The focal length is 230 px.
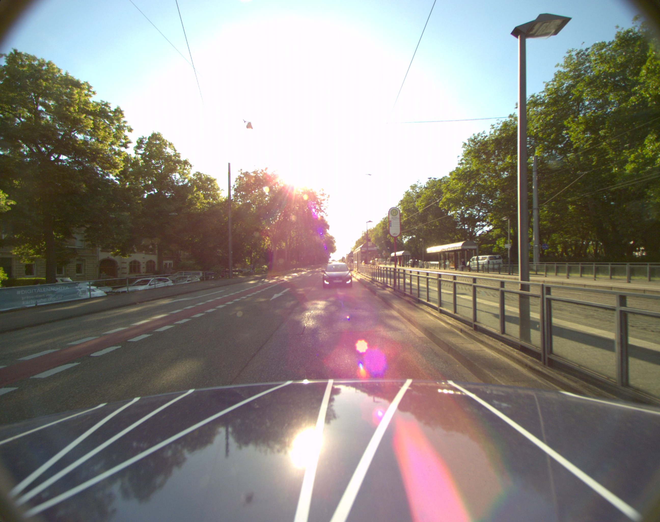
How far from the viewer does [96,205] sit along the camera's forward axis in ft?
54.0

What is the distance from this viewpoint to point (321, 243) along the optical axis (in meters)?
73.0

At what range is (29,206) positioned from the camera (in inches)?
559

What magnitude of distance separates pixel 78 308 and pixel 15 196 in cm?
990

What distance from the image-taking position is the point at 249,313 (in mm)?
8033

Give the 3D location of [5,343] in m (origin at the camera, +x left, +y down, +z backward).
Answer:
(7.92, 1.95, -5.64)

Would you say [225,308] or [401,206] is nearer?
[225,308]

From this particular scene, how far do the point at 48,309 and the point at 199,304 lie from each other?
18.1ft

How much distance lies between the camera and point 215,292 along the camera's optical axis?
14307mm

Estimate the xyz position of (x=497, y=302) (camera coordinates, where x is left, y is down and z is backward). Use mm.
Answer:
(-2520, 587, -3512)

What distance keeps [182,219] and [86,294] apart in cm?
1760

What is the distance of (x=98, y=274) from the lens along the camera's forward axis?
109 ft

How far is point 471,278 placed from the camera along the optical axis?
63.0 feet

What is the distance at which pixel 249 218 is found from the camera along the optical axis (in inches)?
1297

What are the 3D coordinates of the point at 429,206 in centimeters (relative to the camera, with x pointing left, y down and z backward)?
(-1927, -1127, -4559)

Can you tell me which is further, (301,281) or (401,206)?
(401,206)

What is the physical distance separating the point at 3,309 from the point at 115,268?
36.0 metres

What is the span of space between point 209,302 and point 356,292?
7.06 meters

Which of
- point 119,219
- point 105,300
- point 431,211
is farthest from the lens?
point 431,211

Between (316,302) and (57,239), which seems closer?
(316,302)

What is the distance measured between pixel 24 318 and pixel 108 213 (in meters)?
12.8

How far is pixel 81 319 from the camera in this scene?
26.0ft

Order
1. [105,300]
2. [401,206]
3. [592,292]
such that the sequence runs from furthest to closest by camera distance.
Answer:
1. [401,206]
2. [105,300]
3. [592,292]
